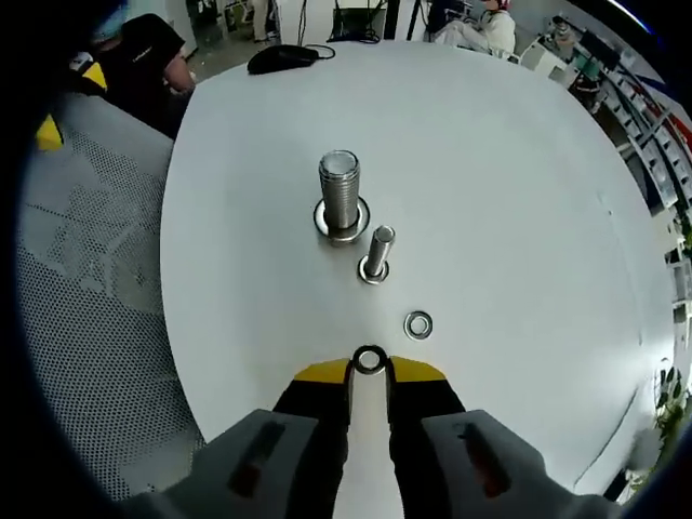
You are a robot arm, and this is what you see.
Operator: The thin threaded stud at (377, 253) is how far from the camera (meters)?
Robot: 0.112m
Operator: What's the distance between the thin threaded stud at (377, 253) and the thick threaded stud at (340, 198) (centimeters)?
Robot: 3.4cm
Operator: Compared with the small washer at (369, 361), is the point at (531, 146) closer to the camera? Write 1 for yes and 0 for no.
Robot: 0
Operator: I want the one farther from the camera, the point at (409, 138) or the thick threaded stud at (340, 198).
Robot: the point at (409, 138)
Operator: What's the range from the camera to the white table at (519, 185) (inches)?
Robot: 7.5in
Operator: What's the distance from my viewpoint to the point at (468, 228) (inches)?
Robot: 6.7in
